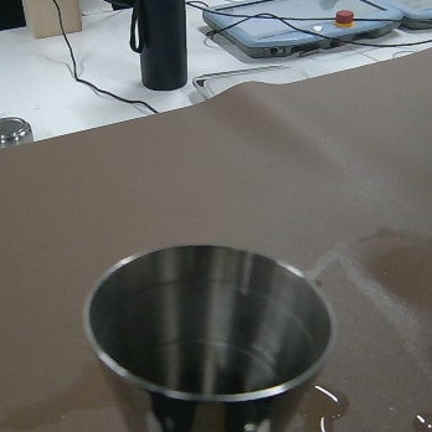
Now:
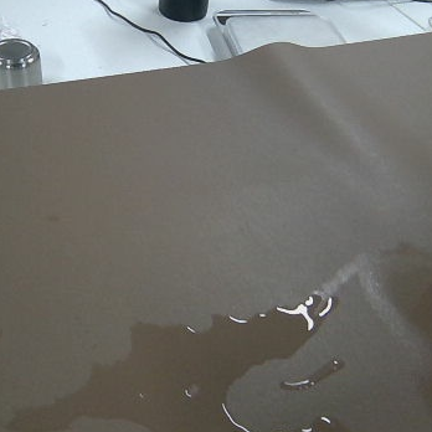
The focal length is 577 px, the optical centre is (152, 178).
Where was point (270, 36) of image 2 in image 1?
hidden
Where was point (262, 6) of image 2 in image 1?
[238, 68]
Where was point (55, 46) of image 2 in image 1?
[47, 124]
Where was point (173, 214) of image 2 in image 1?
[155, 229]
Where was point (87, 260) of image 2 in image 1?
[75, 276]
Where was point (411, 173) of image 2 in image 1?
[383, 170]
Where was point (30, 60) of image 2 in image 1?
[22, 133]
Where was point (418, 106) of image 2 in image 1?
[385, 116]
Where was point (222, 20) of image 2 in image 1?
[201, 83]
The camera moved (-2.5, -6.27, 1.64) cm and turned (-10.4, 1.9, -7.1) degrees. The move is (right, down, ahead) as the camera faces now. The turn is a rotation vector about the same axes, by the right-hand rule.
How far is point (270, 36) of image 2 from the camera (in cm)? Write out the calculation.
Same point in image 1: hidden, so can't triangulate
Depth ≈ 71.7 cm
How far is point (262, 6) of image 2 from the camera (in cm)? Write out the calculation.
Same point in image 1: (238, 68)
Lens distortion: small
Without the rotation = (238, 68) rotated by (10.4, -1.9, 7.1) degrees = (243, -33)
Shift in y = -33 - 6 = -39 px
Pixels from centre = -33 - 178 = -211 px
Depth = (focal length · move down - pixels from centre · move ahead) / shift = (577 · (-6.27) - (-211) · 1.64) / (-39) = (-3617.79 - (-346.04)) / (-39) = -3271.75 / (-39) = 83.9 cm
